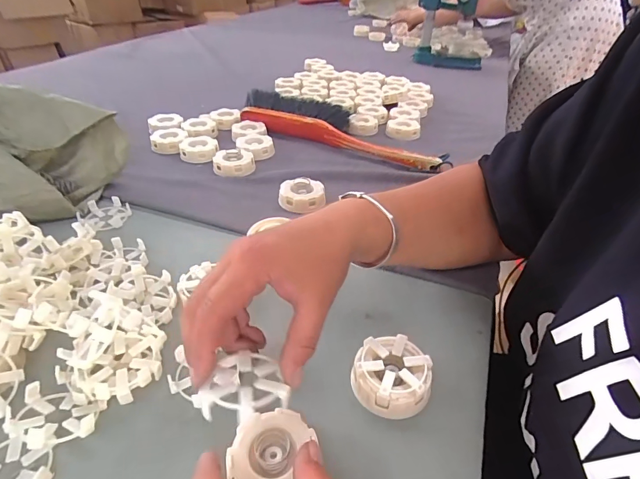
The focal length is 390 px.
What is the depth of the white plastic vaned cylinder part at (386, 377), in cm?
31.8
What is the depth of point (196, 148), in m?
0.623
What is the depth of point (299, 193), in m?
0.532
